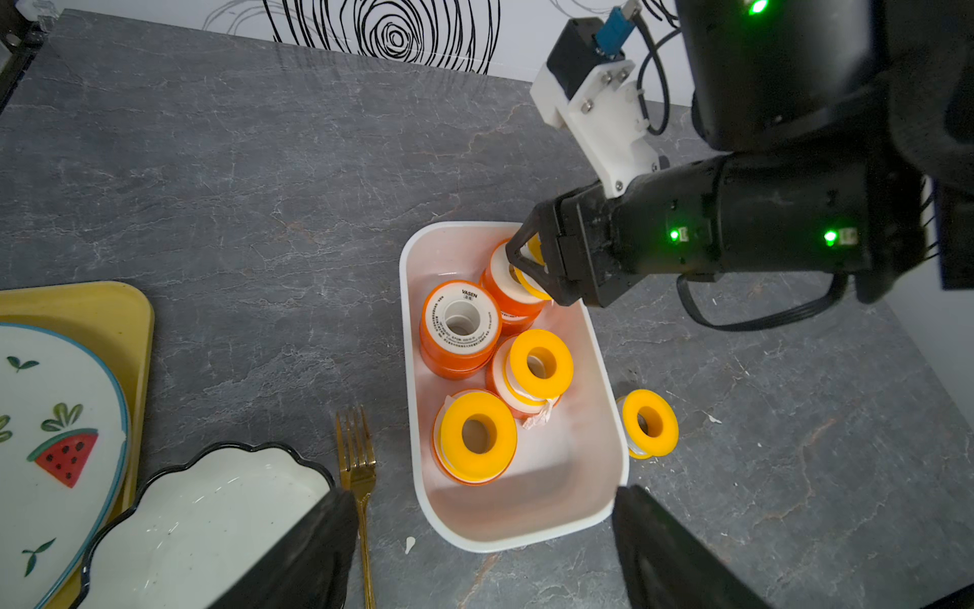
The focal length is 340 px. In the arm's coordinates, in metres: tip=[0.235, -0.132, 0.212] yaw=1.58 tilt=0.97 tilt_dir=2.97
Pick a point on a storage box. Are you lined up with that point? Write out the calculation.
Storage box: pixel (526, 537)
Spot straight below the gripper: (429, 498)
Offset right in the picture ≈ 0.066 m
Offset up in the picture ≈ -0.022 m
Picture right, in the arm's axes = (cos(yaw), sin(yaw)) = (cos(1.58), sin(1.58)) = (-0.009, 1.000)
Picture up, in the arm's axes = (-sin(yaw), cos(yaw)) = (-1.000, -0.009)
Move = offset right × picture right + offset up × picture up = 0.066 × (-0.009, 1.000) + (-0.022) × (-1.000, -0.009) = (0.021, 0.066) m
Target = tip + move = (0.235, -0.132) + (0.021, 0.066) = (0.256, -0.066) m
Length of the move = √(0.021² + 0.066²) = 0.069 m
Lined up (within 0.02 m)? 0.069 ≥ 0.02, so no
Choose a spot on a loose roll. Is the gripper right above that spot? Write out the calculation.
Loose roll: pixel (665, 420)
Spot straight below the gripper: (429, 498)
Offset right in the picture ≈ 0.226 m
Offset up in the picture ≈ 0.060 m
Picture right, in the arm's axes = (cos(yaw), sin(yaw)) = (cos(1.58), sin(1.58)) = (-0.009, 1.000)
Picture up, in the arm's axes = (-sin(yaw), cos(yaw)) = (-1.000, -0.009)
Move = offset right × picture right + offset up × picture up = 0.226 × (-0.009, 1.000) + 0.060 × (-1.000, -0.009) = (-0.062, 0.225) m
Target = tip + move = (0.235, -0.132) + (-0.062, 0.225) = (0.173, 0.093) m
Length of the move = √((-0.062)² + 0.225²) = 0.233 m
Lined up (within 0.02 m)? 0.233 ≥ 0.02, so no
